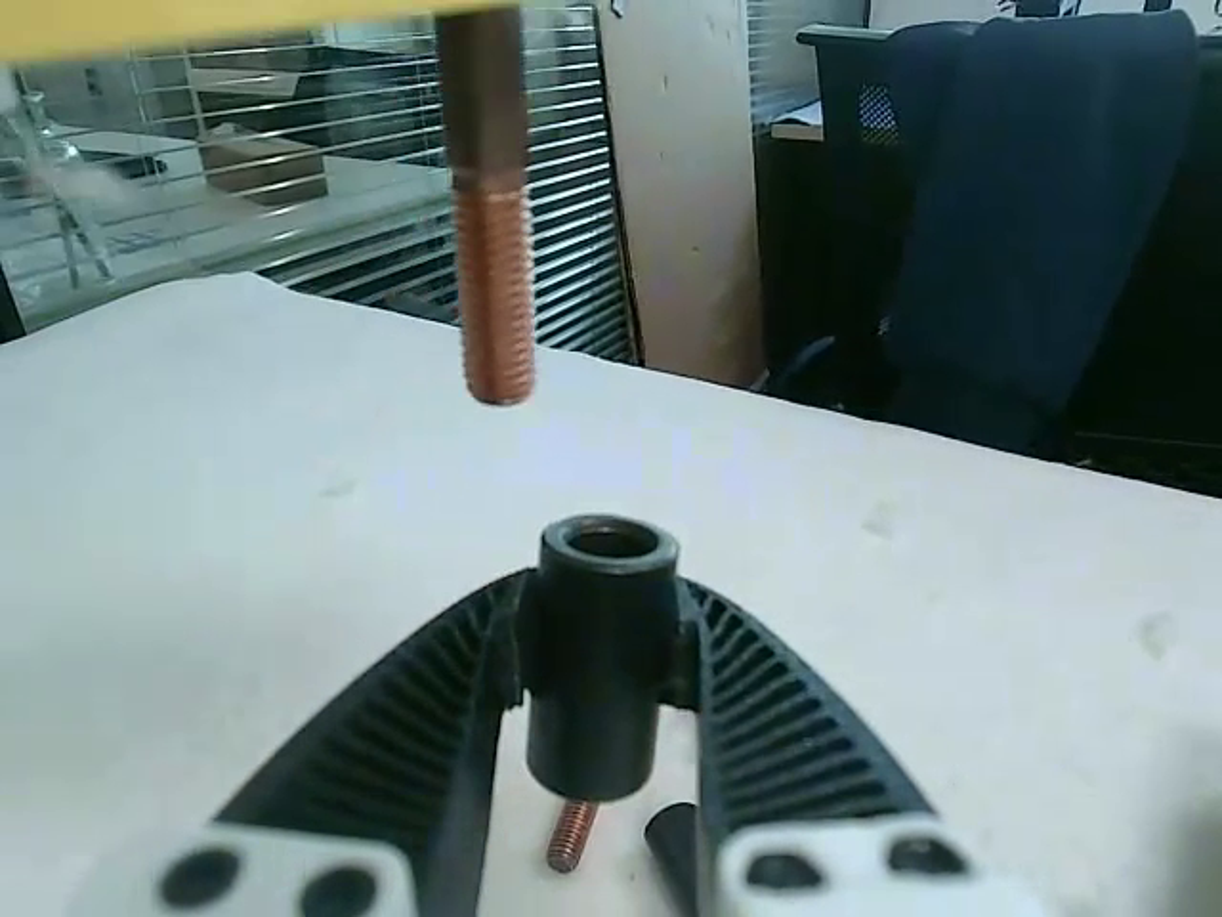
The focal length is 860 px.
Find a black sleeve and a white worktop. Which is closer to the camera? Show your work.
Black sleeve: at (606, 652), depth: about 11.9 cm
White worktop: at (231, 440), depth: about 46.5 cm
Comparison: 11.9 < 46.5
Answer: black sleeve
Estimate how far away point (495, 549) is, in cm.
37.3
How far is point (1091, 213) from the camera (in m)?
0.44
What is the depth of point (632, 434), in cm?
47.0
